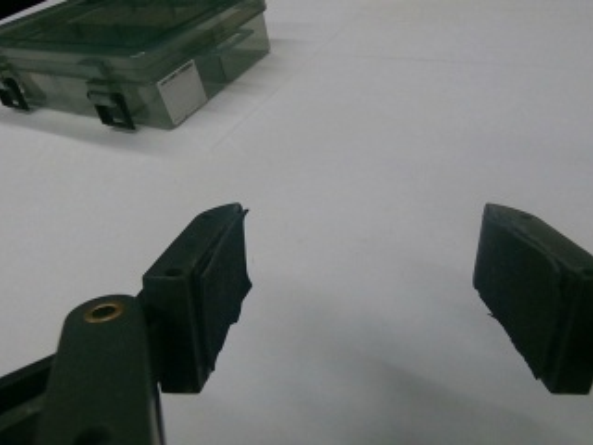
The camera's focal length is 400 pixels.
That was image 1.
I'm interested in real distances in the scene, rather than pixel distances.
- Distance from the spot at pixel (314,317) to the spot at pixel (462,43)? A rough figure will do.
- approximately 10 inches
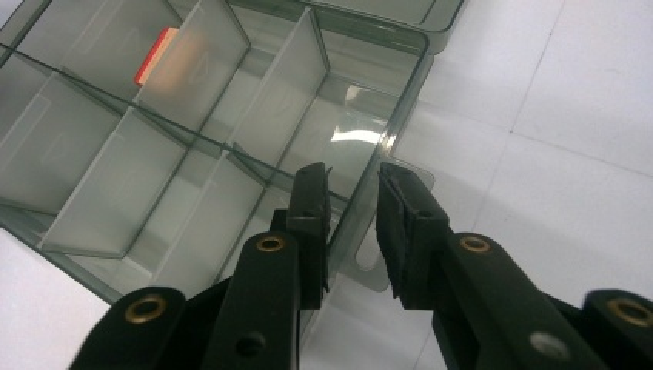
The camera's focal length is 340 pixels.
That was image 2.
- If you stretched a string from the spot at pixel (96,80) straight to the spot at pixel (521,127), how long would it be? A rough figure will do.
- approximately 8 inches
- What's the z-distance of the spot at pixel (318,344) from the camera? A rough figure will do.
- approximately 5 inches
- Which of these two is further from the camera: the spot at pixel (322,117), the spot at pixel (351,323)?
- the spot at pixel (322,117)
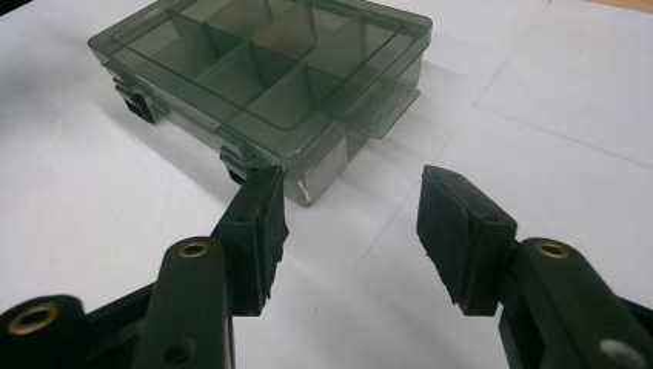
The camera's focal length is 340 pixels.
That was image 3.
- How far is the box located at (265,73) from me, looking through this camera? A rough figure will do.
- approximately 9 inches
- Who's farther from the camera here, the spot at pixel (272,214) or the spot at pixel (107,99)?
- the spot at pixel (107,99)
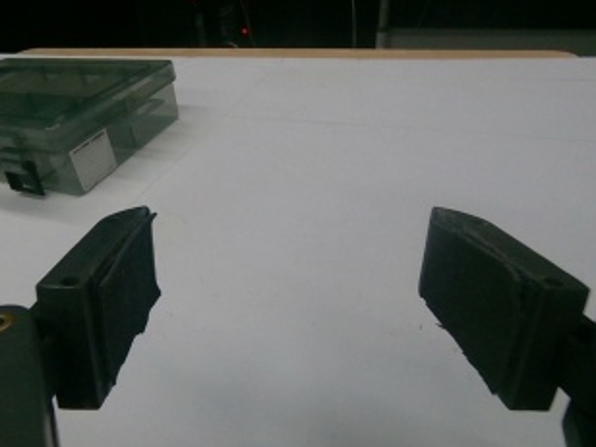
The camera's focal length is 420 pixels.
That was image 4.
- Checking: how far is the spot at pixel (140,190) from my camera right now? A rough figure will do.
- approximately 10 inches
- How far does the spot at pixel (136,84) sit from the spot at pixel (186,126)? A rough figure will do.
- approximately 2 inches
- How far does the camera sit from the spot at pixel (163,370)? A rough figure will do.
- approximately 6 inches
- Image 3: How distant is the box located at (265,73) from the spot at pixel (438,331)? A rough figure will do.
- approximately 7 inches
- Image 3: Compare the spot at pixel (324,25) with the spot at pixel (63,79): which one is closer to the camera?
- the spot at pixel (324,25)
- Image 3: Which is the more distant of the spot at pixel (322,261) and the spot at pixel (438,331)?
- the spot at pixel (322,261)
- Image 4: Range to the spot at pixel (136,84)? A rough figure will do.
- approximately 11 inches
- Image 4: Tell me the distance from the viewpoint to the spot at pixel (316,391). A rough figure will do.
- approximately 6 inches
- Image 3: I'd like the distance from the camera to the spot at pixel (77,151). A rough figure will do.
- approximately 9 inches
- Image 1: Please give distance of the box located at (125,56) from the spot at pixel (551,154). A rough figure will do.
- approximately 9 inches
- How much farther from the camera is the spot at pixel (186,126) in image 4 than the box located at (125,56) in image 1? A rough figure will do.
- 4 inches
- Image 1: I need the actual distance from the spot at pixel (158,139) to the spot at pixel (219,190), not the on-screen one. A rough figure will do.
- approximately 3 inches
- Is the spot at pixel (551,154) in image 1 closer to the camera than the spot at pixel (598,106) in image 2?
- no
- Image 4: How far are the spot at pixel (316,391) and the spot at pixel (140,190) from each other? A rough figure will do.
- approximately 7 inches
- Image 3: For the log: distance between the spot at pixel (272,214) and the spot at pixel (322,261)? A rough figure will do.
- approximately 4 inches
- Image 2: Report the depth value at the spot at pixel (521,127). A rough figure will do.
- approximately 6 inches
